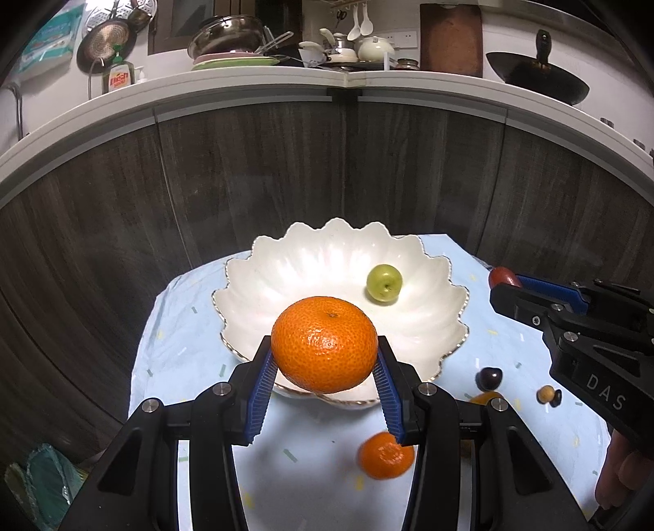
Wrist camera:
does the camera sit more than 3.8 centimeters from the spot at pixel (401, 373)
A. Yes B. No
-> A
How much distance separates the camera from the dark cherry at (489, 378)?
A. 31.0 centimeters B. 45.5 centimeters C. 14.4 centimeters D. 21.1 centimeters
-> D
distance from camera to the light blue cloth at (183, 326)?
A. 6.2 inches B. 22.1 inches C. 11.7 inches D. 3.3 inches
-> C
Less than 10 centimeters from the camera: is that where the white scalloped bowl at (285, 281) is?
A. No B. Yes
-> A
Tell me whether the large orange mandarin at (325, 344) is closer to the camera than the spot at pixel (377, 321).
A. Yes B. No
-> A
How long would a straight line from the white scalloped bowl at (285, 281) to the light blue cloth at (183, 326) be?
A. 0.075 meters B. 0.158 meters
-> B
